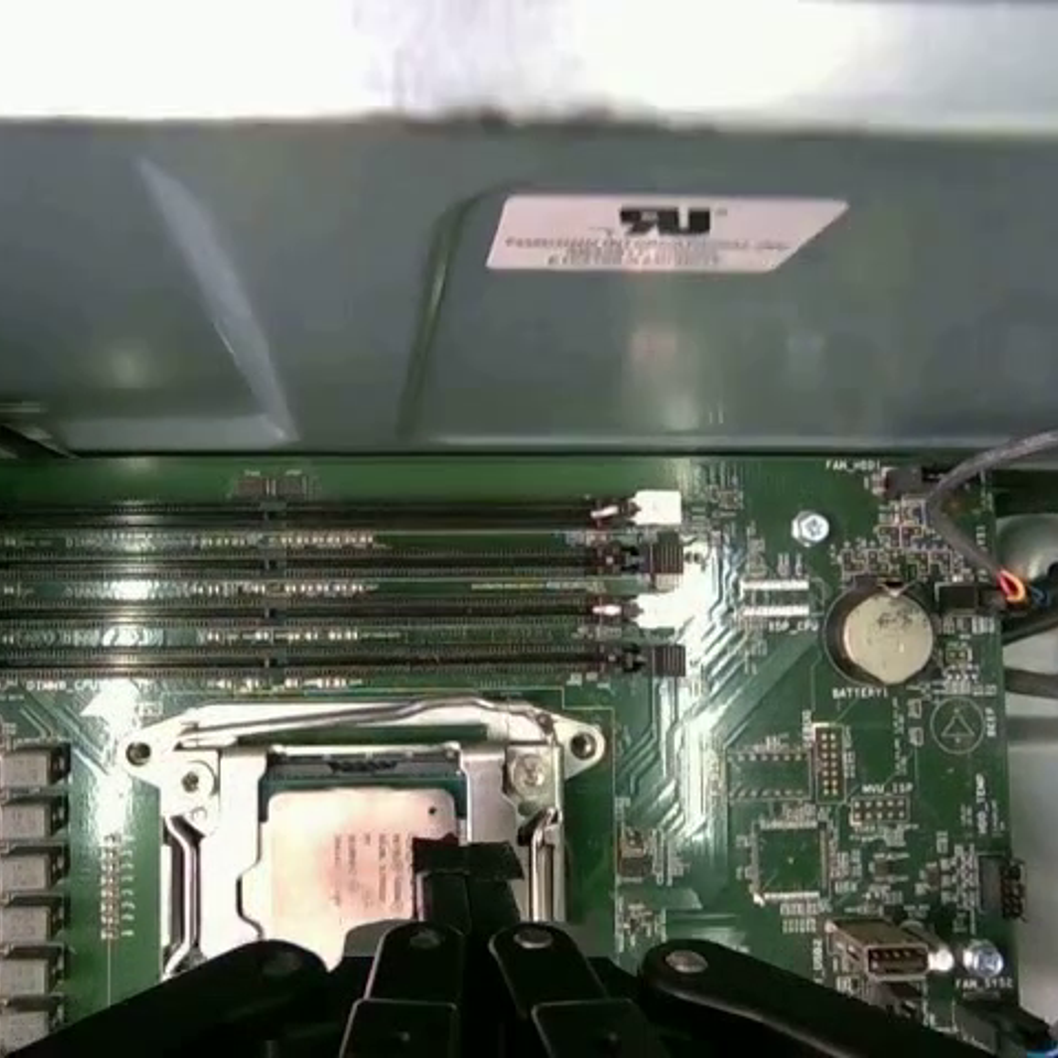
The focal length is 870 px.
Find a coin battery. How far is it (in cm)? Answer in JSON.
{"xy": [876, 640], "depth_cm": 18.6}
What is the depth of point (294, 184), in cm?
7.0
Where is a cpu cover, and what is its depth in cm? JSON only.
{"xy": [201, 847], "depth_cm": 17.7}
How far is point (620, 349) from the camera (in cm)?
11.7
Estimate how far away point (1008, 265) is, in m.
0.09
